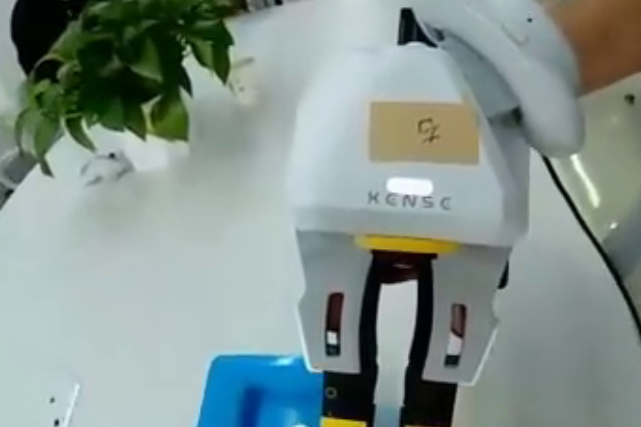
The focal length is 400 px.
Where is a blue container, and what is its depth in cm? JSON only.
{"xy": [261, 399], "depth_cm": 31.3}
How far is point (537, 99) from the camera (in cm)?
8.8
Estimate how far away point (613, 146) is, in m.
1.711
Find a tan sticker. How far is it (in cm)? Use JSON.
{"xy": [407, 131], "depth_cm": 8.9}
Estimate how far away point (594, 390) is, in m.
0.285
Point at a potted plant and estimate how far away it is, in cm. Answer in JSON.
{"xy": [114, 74], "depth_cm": 40.8}
